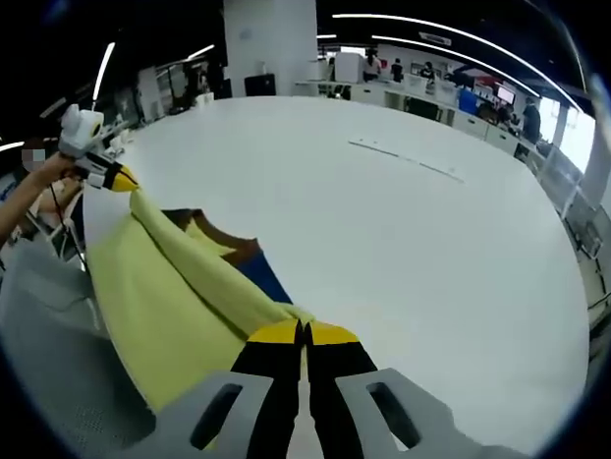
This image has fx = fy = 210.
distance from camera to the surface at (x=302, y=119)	0.629 meters
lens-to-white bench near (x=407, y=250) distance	0.222 meters
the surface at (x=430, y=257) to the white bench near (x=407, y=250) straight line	0.032 meters
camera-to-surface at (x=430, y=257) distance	0.212 meters
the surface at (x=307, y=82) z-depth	2.088 meters
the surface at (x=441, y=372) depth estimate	0.118 meters
